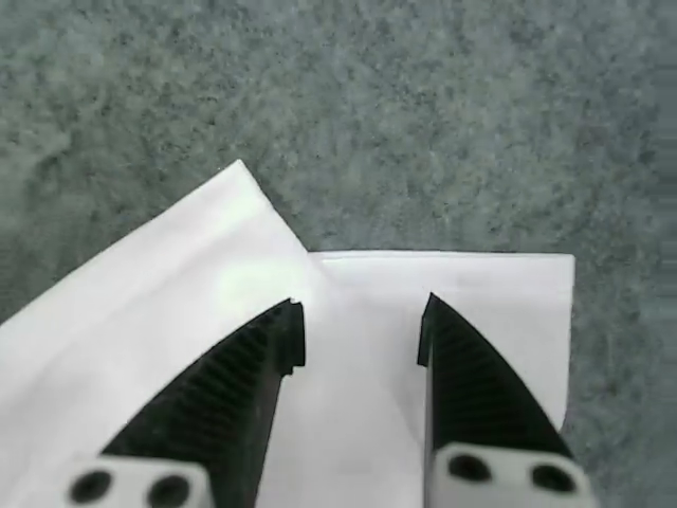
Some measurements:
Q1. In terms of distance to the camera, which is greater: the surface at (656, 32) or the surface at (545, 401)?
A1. the surface at (545, 401)

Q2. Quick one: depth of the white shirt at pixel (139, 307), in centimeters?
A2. 14.8 cm

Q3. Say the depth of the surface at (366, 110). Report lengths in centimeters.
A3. 13.6 cm

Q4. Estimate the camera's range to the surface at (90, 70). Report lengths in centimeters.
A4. 13.1 cm

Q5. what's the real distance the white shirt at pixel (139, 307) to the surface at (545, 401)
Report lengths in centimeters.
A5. 13.5 cm

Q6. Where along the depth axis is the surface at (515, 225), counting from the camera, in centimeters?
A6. 14.6 cm

